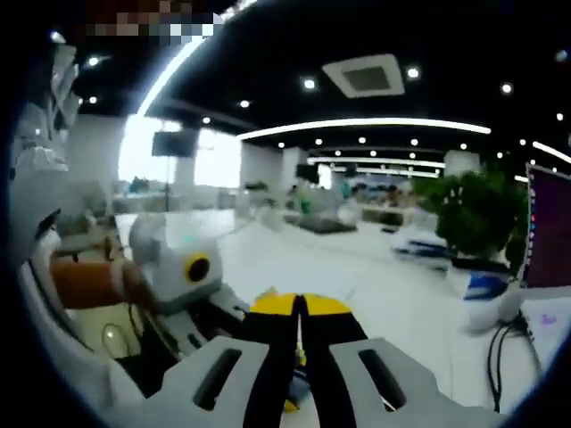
how far away is the point at (216, 127) from the camera in this shot
No need to be exact. Answer: Around 15 feet
Tell me the distance between the camera and the point at (159, 96). No need to be exact. Answer: Around 9 feet
How far is it from the point at (376, 243) over to the point at (293, 80)? No need to be exact. Answer: Around 11 feet
Find the distance between the point at (176, 179) and the camera. No need to be exact. Answer: Around 12 feet
From the camera, how far is the point at (293, 80)? No need to be exact. Answer: Around 9 feet
